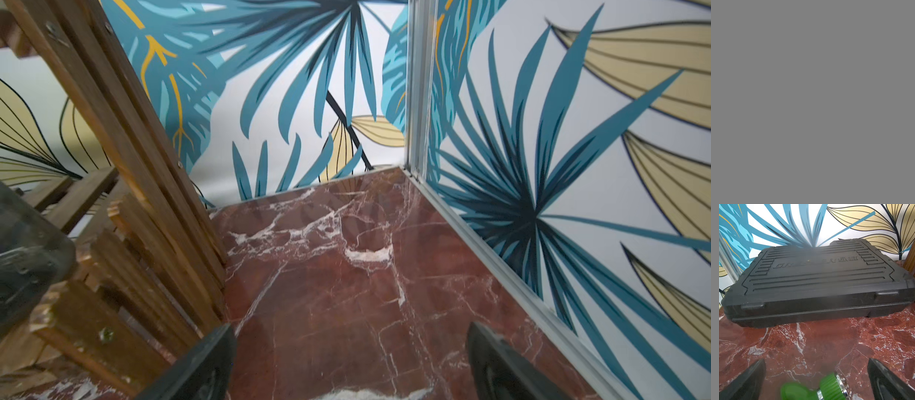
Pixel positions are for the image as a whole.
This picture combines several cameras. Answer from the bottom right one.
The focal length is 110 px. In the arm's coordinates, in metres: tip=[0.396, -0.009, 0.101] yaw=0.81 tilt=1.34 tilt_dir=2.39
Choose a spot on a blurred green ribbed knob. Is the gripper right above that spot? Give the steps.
Blurred green ribbed knob: pixel (829, 383)
Where the gripper would land: (818, 385)
Offset right in the image: about 0.013 m
Offset up in the image: about 0.000 m
Image right, in the arm's axes = (cos(yaw), sin(yaw)) = (cos(0.81), sin(0.81)) = (0.689, 0.724)
Image up, in the arm's axes = (-sin(yaw), cos(yaw)) = (-0.724, 0.689)
Move = offset right * image right + offset up * image up = 0.013 * (0.689, 0.724) + 0.000 * (-0.724, 0.689) = (0.009, 0.009) m
Target = tip + move = (0.396, -0.009) + (0.009, 0.009) = (0.405, 0.000) m
Length of the move = sqrt(0.009^2 + 0.009^2) = 0.013 m
Lined up (within 0.02 m)? 0.013 < 0.02, so yes
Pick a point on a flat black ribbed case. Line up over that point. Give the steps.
Flat black ribbed case: pixel (812, 280)
Where the gripper would land: (818, 385)
Offset right in the image: about -0.008 m
Offset up in the image: about 0.151 m
Image right, in the arm's axes = (cos(yaw), sin(yaw)) = (cos(0.81), sin(0.81)) = (0.689, 0.724)
Image up, in the arm's axes = (-sin(yaw), cos(yaw)) = (-0.724, 0.689)
Move = offset right * image right + offset up * image up = -0.008 * (0.689, 0.724) + 0.151 * (-0.724, 0.689) = (-0.115, 0.098) m
Target = tip + move = (0.396, -0.009) + (-0.115, 0.098) = (0.281, 0.089) m
Length of the move = sqrt((-0.115)^2 + 0.098^2) = 0.151 m
Lined up to begin with (within 0.02 m)? 0.151 >= 0.02, so no
